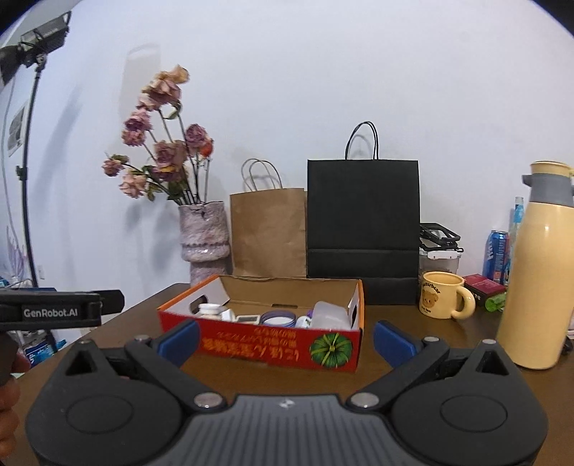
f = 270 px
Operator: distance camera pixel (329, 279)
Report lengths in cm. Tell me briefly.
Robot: Along the camera's viewing axis, pixel (329, 279) is 60 centimeters out.
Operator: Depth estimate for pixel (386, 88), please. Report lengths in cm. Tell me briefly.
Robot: Relative to the camera, pixel (386, 88) sits at a depth of 57 centimeters.
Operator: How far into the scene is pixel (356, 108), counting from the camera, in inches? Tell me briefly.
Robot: From the lens, pixel (356, 108) is about 24 inches away.
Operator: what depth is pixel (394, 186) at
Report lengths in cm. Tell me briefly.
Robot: Measured from the camera, pixel (394, 186) is 53 centimeters away.
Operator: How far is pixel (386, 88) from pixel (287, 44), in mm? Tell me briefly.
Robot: The vector from pixel (386, 88) to pixel (287, 44) has a length of 312 millimeters.
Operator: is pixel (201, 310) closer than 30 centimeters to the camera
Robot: No.
